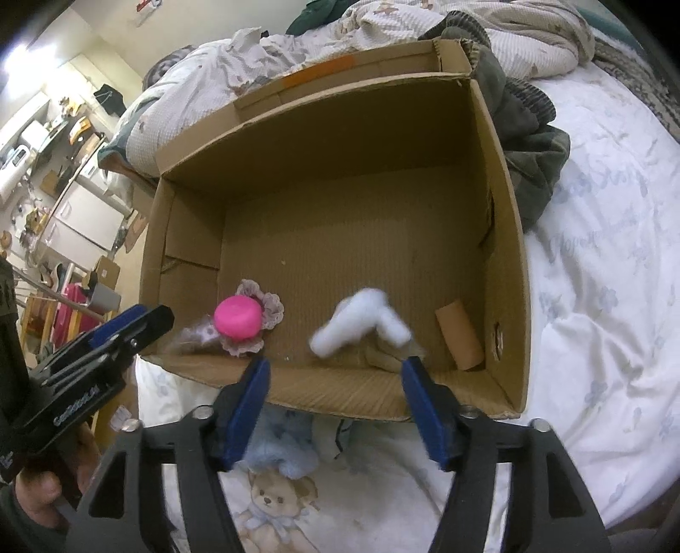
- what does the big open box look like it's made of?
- corrugated cardboard
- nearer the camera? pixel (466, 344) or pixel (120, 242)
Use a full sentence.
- Pixel (466, 344) and pixel (120, 242) differ in depth, and the closer of them is pixel (466, 344).
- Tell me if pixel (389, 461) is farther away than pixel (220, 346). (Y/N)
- N.
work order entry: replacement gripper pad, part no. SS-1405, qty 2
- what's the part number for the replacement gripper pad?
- the part number is SS-1405.
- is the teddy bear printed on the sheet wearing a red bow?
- no, its bow is light blue
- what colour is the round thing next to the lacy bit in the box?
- bright pink
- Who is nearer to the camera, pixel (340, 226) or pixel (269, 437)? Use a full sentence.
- Of pixel (340, 226) and pixel (269, 437), the one in front from the camera's view is pixel (269, 437).
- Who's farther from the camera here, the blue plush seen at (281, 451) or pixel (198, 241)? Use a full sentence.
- Out of the blue plush seen at (281, 451) and pixel (198, 241), the one further from the camera is pixel (198, 241).
